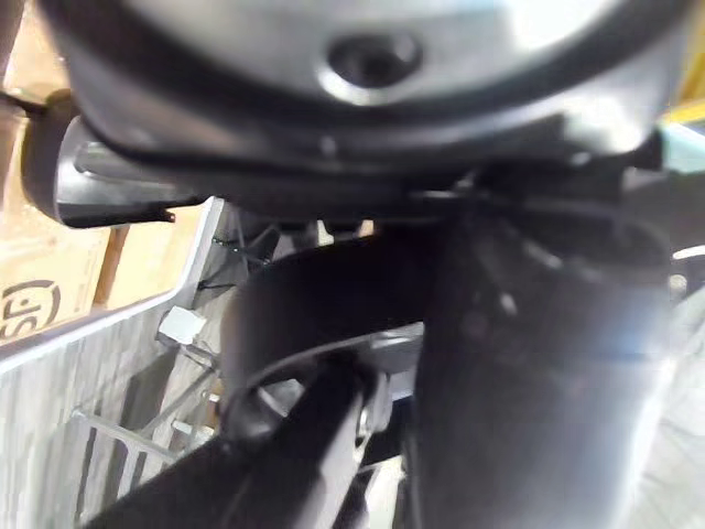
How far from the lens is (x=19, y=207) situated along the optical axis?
34.8 cm

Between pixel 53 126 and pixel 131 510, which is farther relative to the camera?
pixel 53 126

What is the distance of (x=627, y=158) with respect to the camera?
48 mm

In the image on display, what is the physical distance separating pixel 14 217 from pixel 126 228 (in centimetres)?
15.1

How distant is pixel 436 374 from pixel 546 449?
0.067 feet

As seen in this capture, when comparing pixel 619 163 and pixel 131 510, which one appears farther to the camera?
pixel 131 510

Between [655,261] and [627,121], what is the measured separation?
0.019 metres

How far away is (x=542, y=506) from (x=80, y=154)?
49.3 cm

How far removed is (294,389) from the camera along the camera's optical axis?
0.393ft

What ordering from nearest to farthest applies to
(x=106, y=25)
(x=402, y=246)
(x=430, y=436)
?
(x=106, y=25)
(x=430, y=436)
(x=402, y=246)

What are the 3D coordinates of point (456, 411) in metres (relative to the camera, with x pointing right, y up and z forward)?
(0.016, -0.023, 0.058)

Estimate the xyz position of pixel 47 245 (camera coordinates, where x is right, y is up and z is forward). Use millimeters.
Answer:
(-394, 46, 399)

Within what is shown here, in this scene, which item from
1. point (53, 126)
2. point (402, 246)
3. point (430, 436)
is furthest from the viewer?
point (53, 126)

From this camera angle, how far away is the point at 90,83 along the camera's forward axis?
4.2 centimetres

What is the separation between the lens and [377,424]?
0.429 ft

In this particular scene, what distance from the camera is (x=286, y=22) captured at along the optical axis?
3.7 centimetres

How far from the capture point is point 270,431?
98 mm

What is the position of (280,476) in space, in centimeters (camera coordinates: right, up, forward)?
(-2.2, -4.9, 8.2)

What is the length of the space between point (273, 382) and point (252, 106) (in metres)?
0.094

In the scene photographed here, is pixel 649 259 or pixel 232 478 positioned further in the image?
pixel 232 478

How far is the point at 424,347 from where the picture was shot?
2.62 inches

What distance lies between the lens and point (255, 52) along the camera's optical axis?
0.129 ft

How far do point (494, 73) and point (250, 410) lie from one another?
0.103 metres
